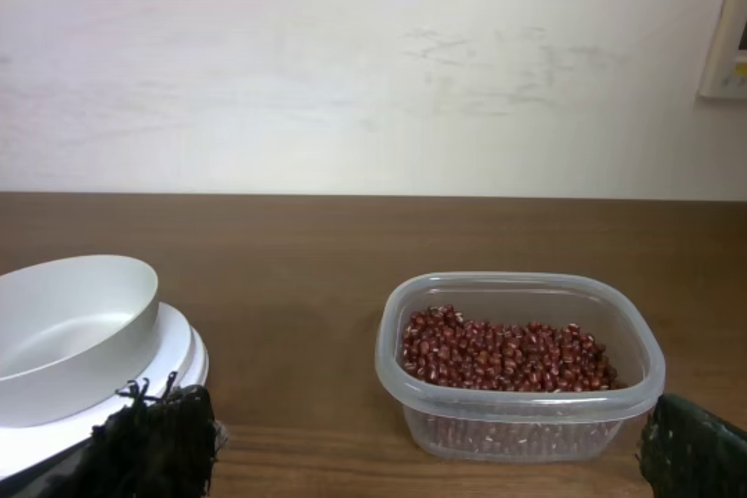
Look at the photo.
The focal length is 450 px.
Is the target, the container near (490, 426), left or right of where the fingers are?
=> right
how much distance between gripper fingers and the bowl near (78, 303)
[centimetres] Number only.
=> 32.9
Tool tip moves 15 cm along its heading. Still short of the container near (490, 426) afterwards?
=> No.
